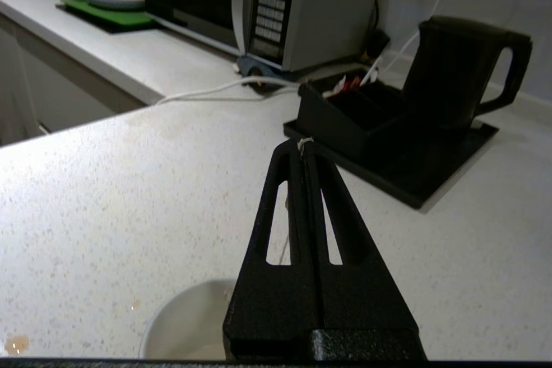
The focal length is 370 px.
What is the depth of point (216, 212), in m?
0.418
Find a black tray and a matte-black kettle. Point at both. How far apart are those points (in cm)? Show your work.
Black tray: pixel (414, 169), depth: about 53.9 cm
Matte-black kettle: pixel (463, 43), depth: about 56.0 cm
Offset across the image: about 21.2 cm
Depth offset = 56.0 - 53.9 = 2.1 cm
Distance = sqrt(offset across the image^2 + depth offset^2) = sqrt(21.2^2 + 2.1^2) = 21.3 cm
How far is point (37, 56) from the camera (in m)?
1.055
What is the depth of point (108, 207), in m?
0.401
